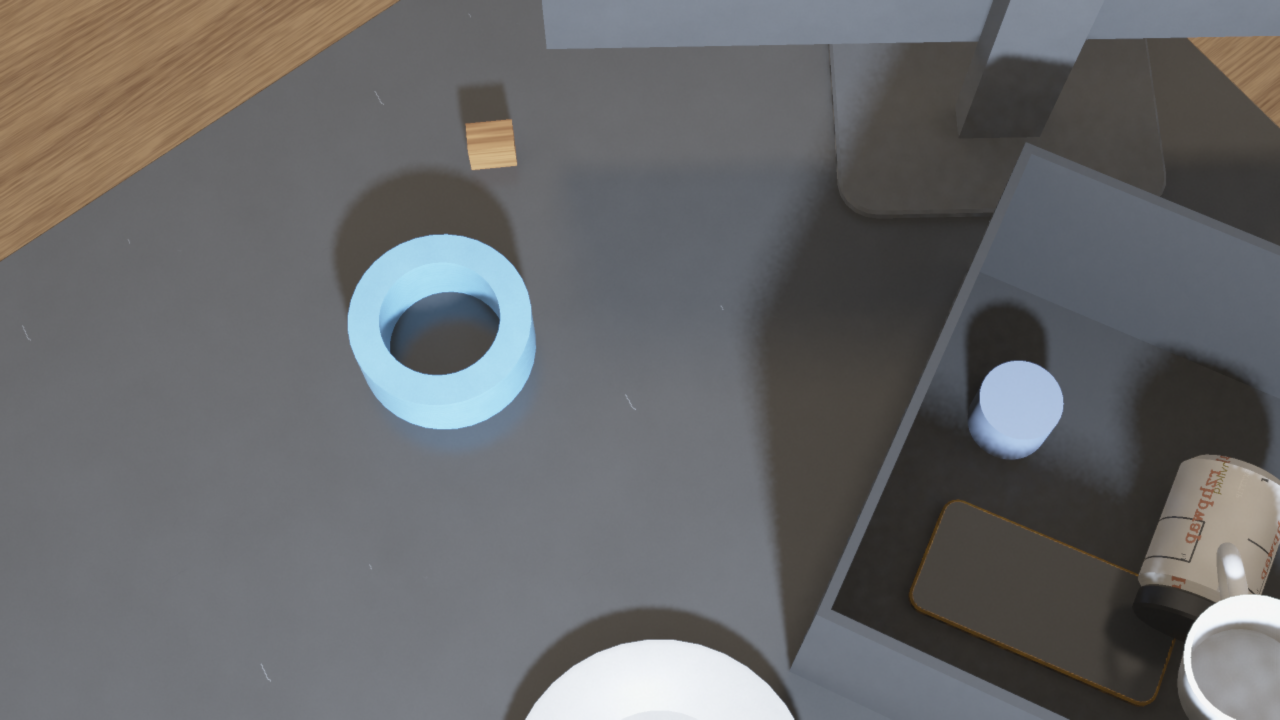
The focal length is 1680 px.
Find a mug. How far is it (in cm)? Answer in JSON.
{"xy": [1233, 652], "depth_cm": 94.7}
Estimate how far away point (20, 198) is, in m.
1.864
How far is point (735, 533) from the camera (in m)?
1.050
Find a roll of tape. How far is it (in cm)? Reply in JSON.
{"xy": [424, 278], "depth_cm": 107.9}
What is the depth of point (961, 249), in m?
1.117
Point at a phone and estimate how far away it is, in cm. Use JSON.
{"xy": [1040, 602], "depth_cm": 102.3}
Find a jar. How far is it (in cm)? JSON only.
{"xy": [1195, 537], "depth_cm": 97.2}
